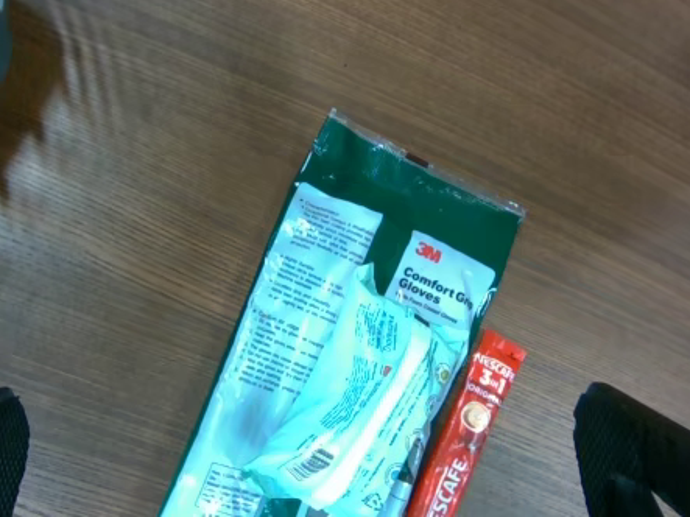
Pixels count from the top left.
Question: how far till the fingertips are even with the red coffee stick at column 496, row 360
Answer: 16.9 cm

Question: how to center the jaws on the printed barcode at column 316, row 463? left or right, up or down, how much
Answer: 0.3 cm right / 13.0 cm down

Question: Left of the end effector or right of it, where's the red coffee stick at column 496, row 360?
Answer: right

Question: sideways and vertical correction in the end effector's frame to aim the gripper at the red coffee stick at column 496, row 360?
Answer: 11.0 cm right / 12.7 cm down

